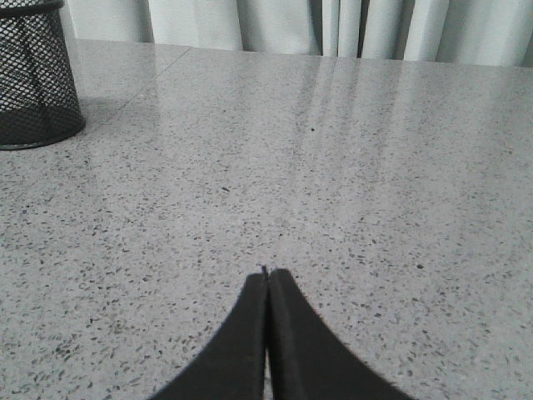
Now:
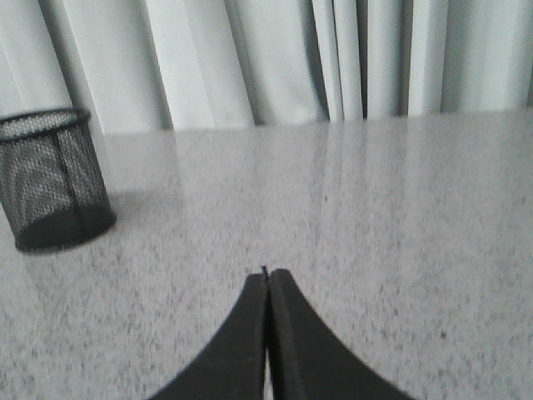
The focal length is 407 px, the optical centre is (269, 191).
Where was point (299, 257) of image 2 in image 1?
[280, 182]
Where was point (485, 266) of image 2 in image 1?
[466, 208]
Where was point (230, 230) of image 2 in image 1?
[209, 148]
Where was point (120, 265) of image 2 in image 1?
[88, 169]
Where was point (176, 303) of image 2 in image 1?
[148, 212]
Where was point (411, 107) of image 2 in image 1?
[408, 53]
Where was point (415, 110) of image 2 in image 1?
[412, 56]
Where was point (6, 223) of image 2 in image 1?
out of view
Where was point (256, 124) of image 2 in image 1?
[245, 49]
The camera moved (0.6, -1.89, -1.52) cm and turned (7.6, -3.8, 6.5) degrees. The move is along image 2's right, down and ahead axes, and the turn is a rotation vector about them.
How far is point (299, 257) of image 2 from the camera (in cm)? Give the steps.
Same point in image 1: (280, 182)
Lens distortion: small
With the camera's turn undone = (280, 182) rotated by (-7.6, 3.8, -6.5) degrees = (309, 233)
Shift in y = 233 - 257 = -24 px
Pixels from centre = 233 - 191 = 42 px
Depth = (focal length × move down - pixels from centre × move ahead) / shift = (407 × (-1.89) - 42 × (-1.52)) / (-24) = (-769.23 - (-63.84)) / (-24) = -705.39 / (-24) = 29.4 cm
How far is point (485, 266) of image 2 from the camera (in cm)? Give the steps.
Same point in image 1: (466, 208)
Lens distortion: small
With the camera's turn undone = (466, 208) rotated by (-7.6, 3.8, -6.5) degrees = (507, 239)
Shift in y = 239 - 266 = -27 px
Pixels from centre = 239 - 191 = 48 px
Depth = (focal length × move down - pixels from centre × move ahead) / shift = (407 × (-1.89) - 48 × (-1.52)) / (-27) = (-769.23 - (-72.96)) / (-27) = -696.27 / (-27) = 25.8 cm
